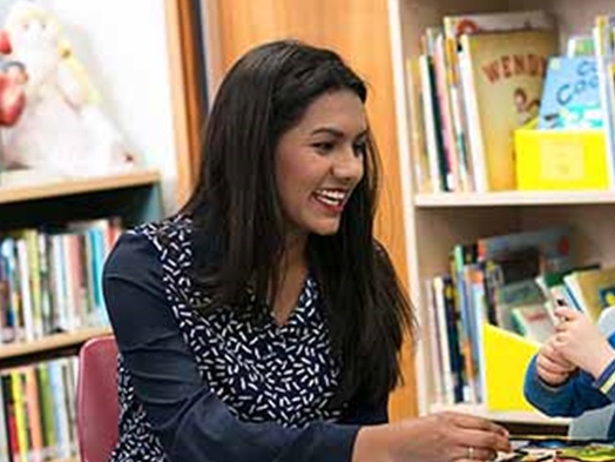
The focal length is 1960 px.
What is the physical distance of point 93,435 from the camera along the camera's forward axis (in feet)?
8.58

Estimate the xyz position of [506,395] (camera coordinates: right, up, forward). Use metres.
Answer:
(0.33, -0.28, 3.27)

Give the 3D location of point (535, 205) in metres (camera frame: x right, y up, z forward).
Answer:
(0.45, 0.05, 3.86)

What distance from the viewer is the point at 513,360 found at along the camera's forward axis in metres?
3.25

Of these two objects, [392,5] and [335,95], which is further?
[392,5]

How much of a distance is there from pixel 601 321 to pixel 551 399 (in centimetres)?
27

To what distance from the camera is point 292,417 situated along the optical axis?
2.43 m

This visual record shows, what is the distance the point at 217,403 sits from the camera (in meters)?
2.30

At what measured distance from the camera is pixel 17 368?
4.04 metres

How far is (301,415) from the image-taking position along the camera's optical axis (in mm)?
2436

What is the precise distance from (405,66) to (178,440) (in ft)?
5.01

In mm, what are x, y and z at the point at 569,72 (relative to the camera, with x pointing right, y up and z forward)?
(483, 292, 3603)

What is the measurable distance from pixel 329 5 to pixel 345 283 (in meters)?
1.55

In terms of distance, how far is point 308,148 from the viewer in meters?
2.41

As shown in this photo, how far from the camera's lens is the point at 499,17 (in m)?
3.70

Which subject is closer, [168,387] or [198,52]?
[168,387]

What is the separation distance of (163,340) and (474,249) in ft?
4.87

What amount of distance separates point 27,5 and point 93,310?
675 millimetres

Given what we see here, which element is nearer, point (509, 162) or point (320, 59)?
point (320, 59)

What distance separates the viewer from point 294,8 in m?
4.01

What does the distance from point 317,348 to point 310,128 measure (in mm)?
278
